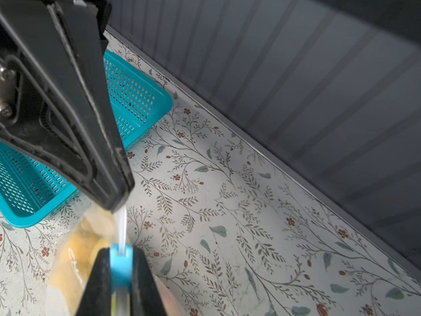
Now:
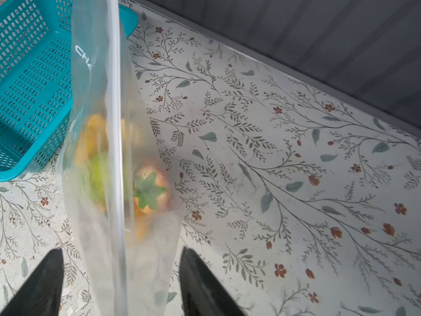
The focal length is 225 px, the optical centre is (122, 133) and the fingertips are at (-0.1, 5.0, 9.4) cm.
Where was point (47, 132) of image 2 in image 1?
[69, 190]
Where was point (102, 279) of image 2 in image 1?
out of view
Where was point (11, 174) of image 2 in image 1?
[27, 222]
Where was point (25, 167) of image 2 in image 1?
[40, 219]
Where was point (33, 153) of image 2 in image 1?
[51, 208]
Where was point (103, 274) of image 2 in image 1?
out of view
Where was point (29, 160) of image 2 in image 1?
[46, 214]
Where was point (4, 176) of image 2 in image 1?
[19, 222]
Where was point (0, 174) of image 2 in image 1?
[17, 219]
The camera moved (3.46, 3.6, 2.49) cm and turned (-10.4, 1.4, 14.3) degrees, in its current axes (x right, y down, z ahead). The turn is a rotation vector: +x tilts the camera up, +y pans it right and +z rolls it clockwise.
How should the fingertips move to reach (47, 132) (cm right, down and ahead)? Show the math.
In image 1: (69, 190)
Lens distortion: small
With the camera's turn undone = (69, 190) rotated by (10.4, -1.4, -14.3) degrees = (75, 160)
Parallax in x = 75 - 47 = 28 px
Pixels from centre = 75 - 122 = -47 px
Depth = (focal length * move right - pixels from centre * move ahead) / parallax = (225 * 3.46 - (-47) * 2.49) / 28 = (778.5 - (-117.03)) / 28 = 895.53 / 28 = 32.0 cm
Right of the camera = (x - centre x) * depth / focal length = (47 - 122) * 32.0 / 225 = -10.7 cm
Down from the camera = (y - centre y) * depth / focal length = (132 - 133) * 32.0 / 225 = -0.1 cm
Offset = (right, down, depth) - fingertips = (-10.7, -0.1, 32.0) - (-0.1, 5.0, 9.4) = (-10.6, -5.1, 22.6) cm
Between the fingers? no
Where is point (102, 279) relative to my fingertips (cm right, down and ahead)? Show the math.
In image 1: out of view, so can't triangulate
Depth ≈ 32.0 cm
Right of the camera ≈ -2.8 cm
Down from the camera ≈ 19.5 cm
Offset = (right, down, depth) - fingertips = (-2.8, 19.5, 32.0) - (-0.1, 5.0, 9.4) = (-2.7, 14.5, 22.6) cm
Between the fingers? no
